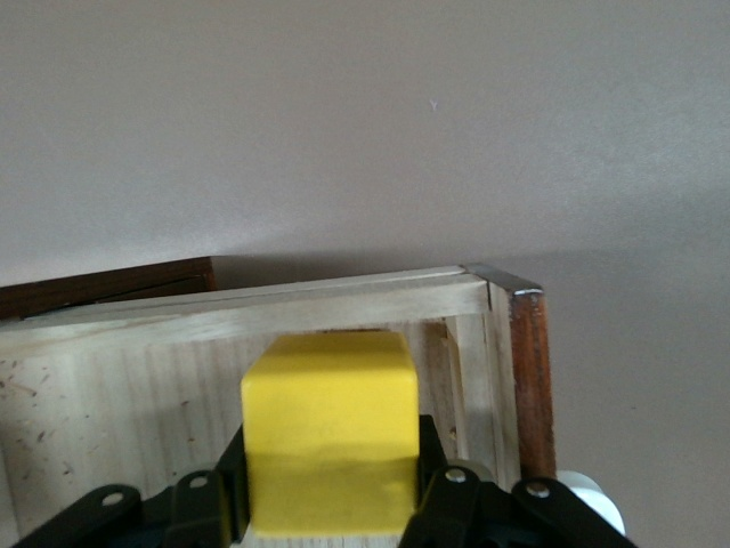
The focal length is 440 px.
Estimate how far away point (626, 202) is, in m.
0.265
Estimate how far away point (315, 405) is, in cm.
12.9
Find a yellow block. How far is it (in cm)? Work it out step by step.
Location: (329, 440)
Edge pixels: (243, 437), (419, 431)
Size in pixels = √((419 − 243)² + (437 − 431)²) = 176 px
Real size ≈ 5.2 cm
Distance from the camera = focal length × real size ÷ size in pixels = 440 × 5.2 ÷ 176 = 13.0 cm
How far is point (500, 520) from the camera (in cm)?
10.4
